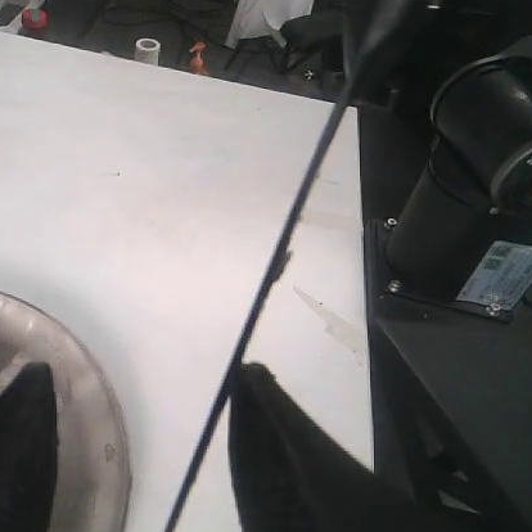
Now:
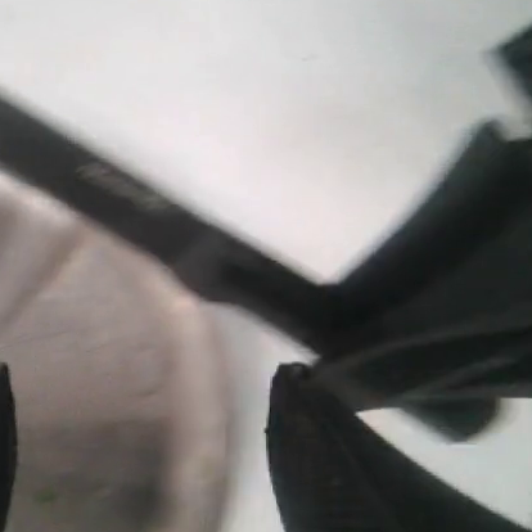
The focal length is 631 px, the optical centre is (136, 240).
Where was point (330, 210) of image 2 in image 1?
[170, 266]
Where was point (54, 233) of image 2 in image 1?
out of view
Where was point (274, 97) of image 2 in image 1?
[115, 199]
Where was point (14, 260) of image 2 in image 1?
out of view
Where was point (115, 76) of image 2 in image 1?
out of view
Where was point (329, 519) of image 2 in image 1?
on the gripper
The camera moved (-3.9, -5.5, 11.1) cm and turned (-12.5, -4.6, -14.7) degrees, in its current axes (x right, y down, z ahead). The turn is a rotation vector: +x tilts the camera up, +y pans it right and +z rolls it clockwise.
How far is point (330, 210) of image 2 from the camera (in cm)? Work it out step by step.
Match in image 1: (170, 266)
Lens distortion: small
Without the rotation = (170, 266) rotated by (12.5, 4.6, 14.7) degrees = (232, 143)
Parallax in x = 232 - 330 = -98 px
Pixels from centre = 232 - 136 = 96 px
Depth = (focal length * move right - pixels from centre * move ahead) / parallax = (631 * (-3.9) - 96 * 11.1) / (-98) = (-2460.9 - 1065.6) / (-98) = -3526.5 / (-98) = 36.0 cm
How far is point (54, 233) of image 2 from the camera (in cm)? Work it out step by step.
Match in image 1: out of view, so can't triangulate
Depth by eye ≈ 30.5 cm
